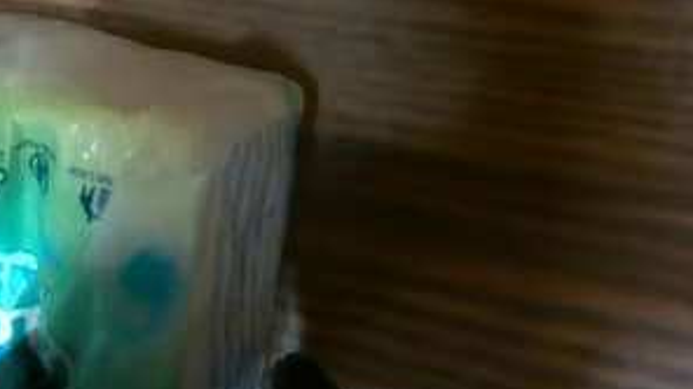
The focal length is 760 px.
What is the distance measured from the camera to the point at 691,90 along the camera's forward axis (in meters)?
0.08

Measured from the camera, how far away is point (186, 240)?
0.07 m

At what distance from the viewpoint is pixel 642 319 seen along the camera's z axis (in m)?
0.10

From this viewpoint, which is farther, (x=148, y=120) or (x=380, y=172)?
(x=380, y=172)

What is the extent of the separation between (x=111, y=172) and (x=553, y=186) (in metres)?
0.05

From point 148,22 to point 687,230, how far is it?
2.52 inches

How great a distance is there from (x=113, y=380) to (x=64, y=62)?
3.5 cm

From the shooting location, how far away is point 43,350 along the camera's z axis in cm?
8.1

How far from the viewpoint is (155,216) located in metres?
0.07

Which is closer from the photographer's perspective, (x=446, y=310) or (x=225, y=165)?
(x=225, y=165)

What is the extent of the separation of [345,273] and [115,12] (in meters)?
0.04

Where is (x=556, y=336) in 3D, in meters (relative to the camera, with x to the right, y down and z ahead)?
(0.023, 0.016, 0.098)

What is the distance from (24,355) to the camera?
0.277 feet

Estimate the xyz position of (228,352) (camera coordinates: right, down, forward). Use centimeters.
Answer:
(-1.4, 1.8, 8.8)

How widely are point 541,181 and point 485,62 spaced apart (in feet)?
0.05

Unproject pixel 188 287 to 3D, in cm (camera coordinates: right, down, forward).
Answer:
(-1.6, 0.9, 7.5)

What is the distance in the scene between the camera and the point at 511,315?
3.84 inches

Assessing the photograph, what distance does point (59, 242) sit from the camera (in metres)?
0.07

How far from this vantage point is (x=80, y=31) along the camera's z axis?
0.09 metres

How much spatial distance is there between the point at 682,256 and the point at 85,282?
64 millimetres
